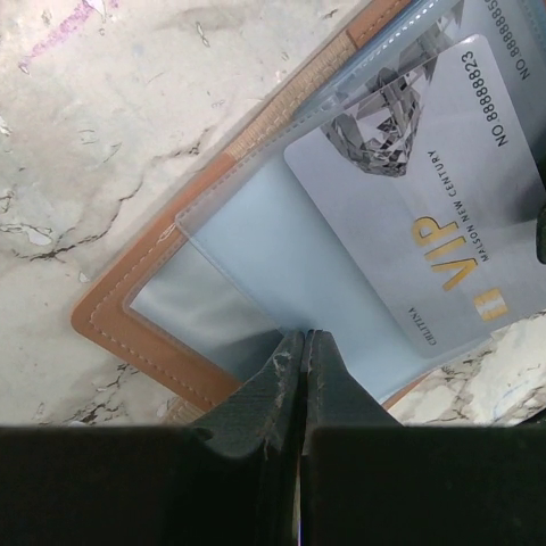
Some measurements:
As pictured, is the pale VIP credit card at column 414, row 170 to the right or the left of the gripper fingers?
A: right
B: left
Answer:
A
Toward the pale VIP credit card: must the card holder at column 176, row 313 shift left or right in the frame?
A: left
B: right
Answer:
B
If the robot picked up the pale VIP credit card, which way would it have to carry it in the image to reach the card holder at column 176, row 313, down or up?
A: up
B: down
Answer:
B
